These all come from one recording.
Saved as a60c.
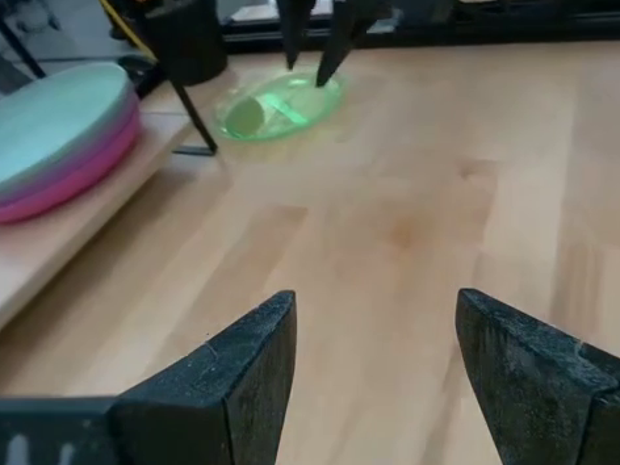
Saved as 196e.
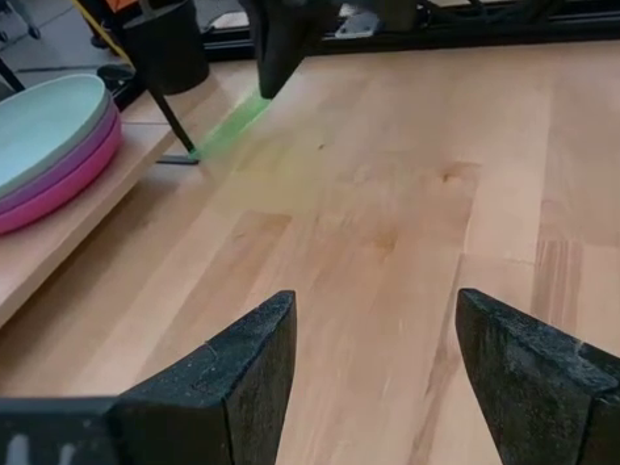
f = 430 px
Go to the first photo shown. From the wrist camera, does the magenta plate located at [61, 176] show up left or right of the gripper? left
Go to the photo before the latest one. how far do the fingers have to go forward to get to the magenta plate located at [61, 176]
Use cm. 23.2
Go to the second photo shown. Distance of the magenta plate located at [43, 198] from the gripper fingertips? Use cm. 33.6
